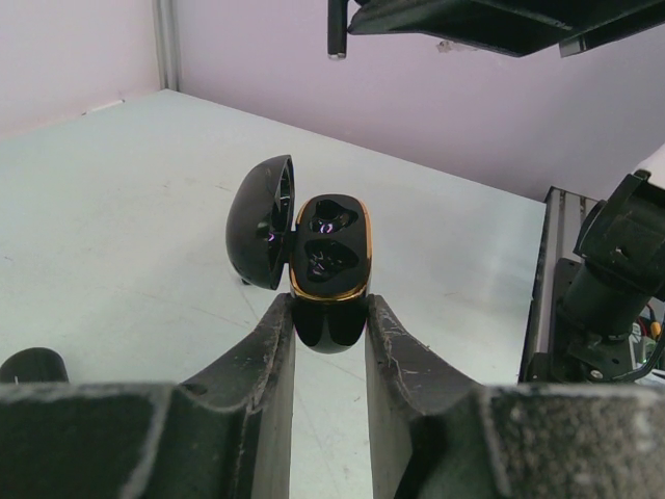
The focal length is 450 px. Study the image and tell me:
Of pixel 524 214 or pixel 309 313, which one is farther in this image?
pixel 524 214

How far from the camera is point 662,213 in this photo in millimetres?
329

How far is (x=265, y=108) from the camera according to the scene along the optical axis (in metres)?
0.83

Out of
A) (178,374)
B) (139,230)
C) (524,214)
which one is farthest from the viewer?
(524,214)

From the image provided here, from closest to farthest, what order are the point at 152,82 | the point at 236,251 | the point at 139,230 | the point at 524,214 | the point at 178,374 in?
the point at 236,251 → the point at 178,374 → the point at 139,230 → the point at 524,214 → the point at 152,82

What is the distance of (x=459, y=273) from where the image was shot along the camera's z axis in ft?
1.60

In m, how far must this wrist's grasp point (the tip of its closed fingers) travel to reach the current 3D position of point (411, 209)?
0.46

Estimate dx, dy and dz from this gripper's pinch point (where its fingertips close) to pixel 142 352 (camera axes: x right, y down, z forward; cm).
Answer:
(-15.1, 6.4, 20.7)

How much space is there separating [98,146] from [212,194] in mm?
208

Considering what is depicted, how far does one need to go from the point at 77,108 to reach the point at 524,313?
0.73 meters

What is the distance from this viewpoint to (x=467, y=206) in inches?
24.21

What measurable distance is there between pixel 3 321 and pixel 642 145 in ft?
2.53

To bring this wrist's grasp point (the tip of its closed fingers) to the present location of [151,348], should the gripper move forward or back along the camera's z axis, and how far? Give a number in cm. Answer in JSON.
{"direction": "forward", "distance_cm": 21.1}

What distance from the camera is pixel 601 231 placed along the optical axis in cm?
35.2

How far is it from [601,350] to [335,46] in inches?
15.11

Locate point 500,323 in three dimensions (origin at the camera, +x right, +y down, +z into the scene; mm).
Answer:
(163, 72, 430)

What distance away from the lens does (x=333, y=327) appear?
0.399ft

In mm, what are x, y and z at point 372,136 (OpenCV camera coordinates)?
(69, -194, 768)

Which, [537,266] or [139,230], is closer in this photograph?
[139,230]

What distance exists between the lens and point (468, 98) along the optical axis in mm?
674

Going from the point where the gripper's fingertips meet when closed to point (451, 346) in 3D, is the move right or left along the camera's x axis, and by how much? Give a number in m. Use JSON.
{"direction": "right", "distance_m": 0.106}

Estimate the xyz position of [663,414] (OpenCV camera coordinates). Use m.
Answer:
(0.025, 0.012, 0.032)

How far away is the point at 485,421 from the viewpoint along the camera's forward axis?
0.04 meters

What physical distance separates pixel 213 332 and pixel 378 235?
23.3 cm

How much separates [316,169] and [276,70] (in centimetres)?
24.9

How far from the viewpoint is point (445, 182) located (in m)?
0.67

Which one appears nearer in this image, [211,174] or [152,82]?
[211,174]
